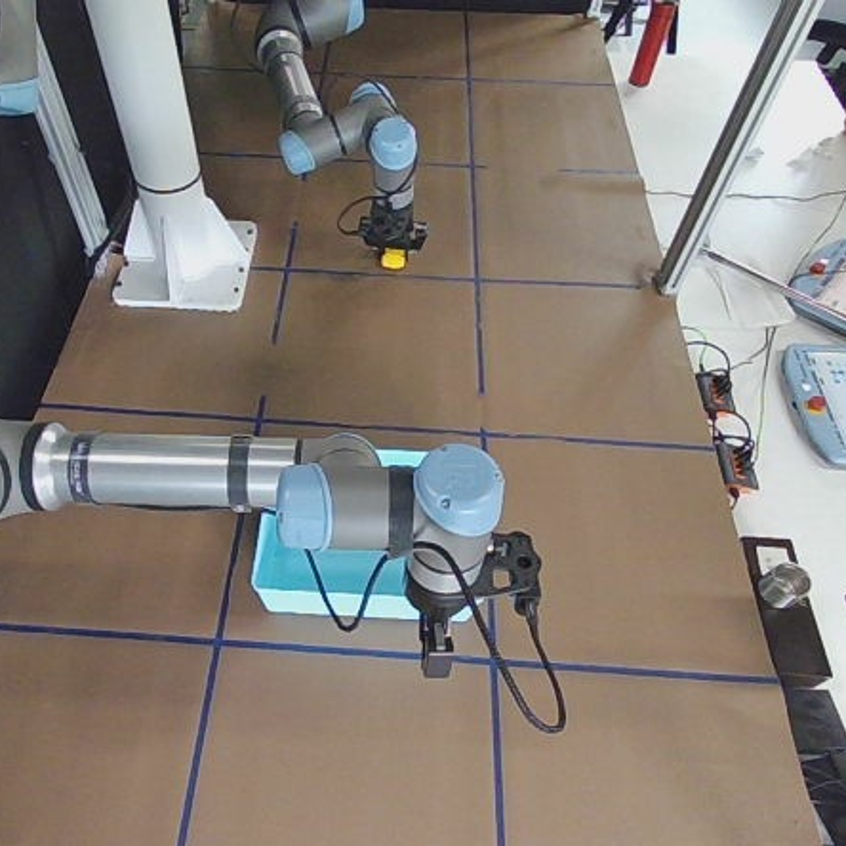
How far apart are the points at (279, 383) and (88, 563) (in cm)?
45.6
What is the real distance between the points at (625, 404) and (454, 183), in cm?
70.8
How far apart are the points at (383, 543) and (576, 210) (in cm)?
126.8
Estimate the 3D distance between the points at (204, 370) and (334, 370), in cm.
24.3
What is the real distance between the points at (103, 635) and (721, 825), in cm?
86.5
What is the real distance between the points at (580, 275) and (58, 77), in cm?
105.1
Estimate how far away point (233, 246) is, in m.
1.448
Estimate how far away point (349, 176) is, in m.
1.669
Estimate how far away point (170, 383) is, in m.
1.304
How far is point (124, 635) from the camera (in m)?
1.029
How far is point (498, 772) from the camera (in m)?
0.926
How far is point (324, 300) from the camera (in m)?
1.436
